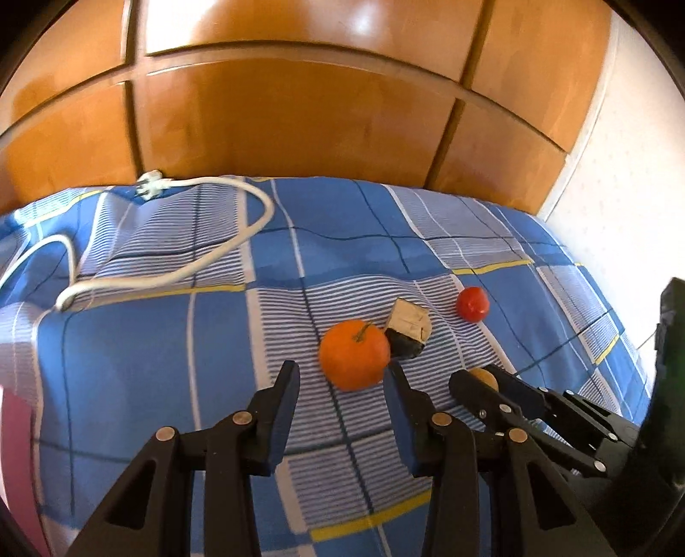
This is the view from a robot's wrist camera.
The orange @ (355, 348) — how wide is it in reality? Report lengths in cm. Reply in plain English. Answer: Roughly 3.7 centimetres.
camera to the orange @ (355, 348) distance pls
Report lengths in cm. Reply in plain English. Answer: The orange @ (355, 348) sits about 12.7 centimetres away.
